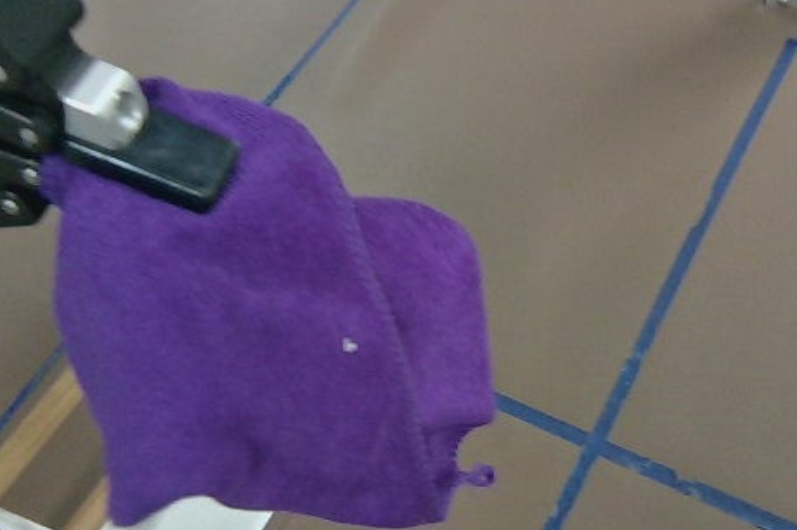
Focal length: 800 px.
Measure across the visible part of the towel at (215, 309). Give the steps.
Physical size ≈ 12.2 cm
Edges: (59, 327), (481, 281)
Apparent size = √((481 − 59)² + (327 − 281)²) = 424 px
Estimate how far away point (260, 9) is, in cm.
80.9
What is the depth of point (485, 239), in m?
0.568
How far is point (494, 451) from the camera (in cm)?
47.8
